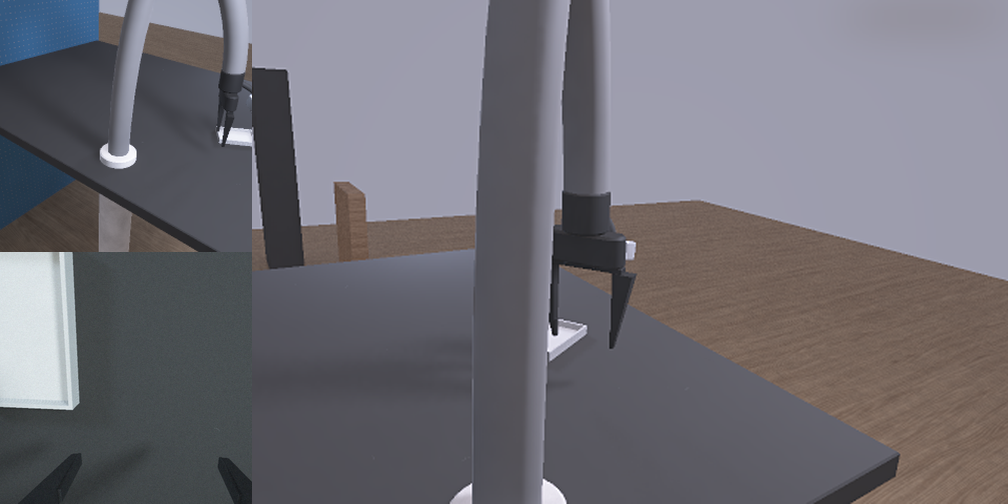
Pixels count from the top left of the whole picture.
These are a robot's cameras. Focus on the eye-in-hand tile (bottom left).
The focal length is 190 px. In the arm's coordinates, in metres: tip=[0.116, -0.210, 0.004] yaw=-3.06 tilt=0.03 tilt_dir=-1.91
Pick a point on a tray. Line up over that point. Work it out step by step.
Tray: at (29, 331)
Spot straight below the gripper: (149, 421)
Offset right in the image ≈ -0.078 m
Offset up in the image ≈ 0.063 m
Image right, in the arm's axes = (cos(yaw), sin(yaw)) = (cos(-3.06), sin(-3.06)) = (-0.997, -0.082)
Image up, in the arm's axes = (-sin(yaw), cos(yaw)) = (0.082, -0.997)
Move = offset right * image right + offset up * image up = -0.078 * (-0.997, -0.082) + 0.063 * (0.082, -0.997) = (0.083, -0.056) m
New position = tip + move = (0.116, -0.210) + (0.083, -0.056) = (0.199, -0.266) m
Distance to move = sqrt(0.083^2 + (-0.056)^2) = 0.100 m
Lined up already (within 0.02 m)? 0.100 >= 0.02, so no
